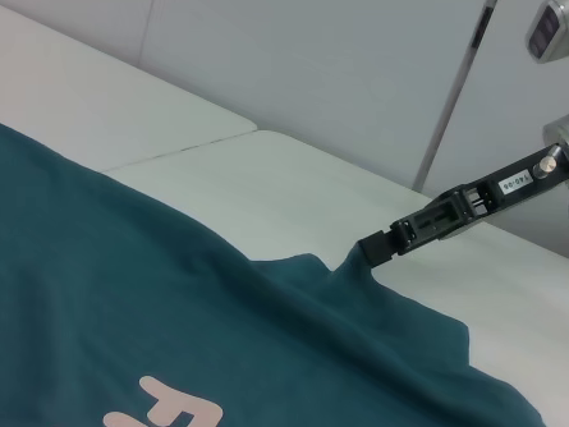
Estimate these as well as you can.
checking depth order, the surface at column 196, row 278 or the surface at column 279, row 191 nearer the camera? That's the surface at column 196, row 278.
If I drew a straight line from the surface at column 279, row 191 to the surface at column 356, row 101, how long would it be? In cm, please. My estimate is 19.6cm.
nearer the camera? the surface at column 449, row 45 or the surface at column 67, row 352 It looks like the surface at column 67, row 352 is nearer.
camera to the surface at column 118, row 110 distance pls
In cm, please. It's roughly 78.9cm from the lens.
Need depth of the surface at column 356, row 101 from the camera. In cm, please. Around 86.7cm.
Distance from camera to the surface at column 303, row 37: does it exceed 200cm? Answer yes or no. No.
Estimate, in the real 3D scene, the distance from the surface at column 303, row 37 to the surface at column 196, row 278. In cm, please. Around 44.7cm.
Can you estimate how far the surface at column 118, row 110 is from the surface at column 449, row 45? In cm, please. Straight line: 34.9cm.
